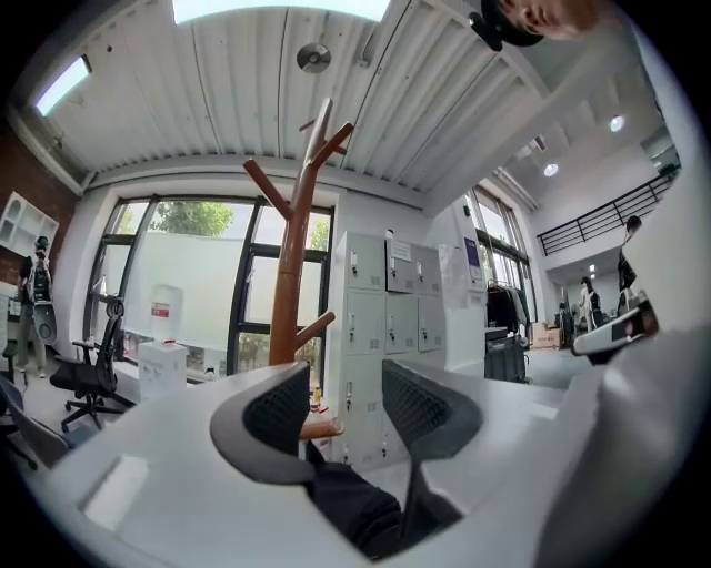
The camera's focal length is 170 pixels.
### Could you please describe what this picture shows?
A wide fisheye view of a bright indoor workspace with a wooden coat rack, grey lockers, large windows, office chairs and a few people in the background.

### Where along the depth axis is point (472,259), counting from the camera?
2.39 metres

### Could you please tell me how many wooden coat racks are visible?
One coat rack

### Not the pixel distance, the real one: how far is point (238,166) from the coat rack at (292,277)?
2.17 metres

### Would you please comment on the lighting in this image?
The room is brightly lit by daylight from the windows and by ceiling lights.

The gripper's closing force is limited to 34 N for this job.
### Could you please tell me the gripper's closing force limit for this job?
34 N

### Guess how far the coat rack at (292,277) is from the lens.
0.20 metres

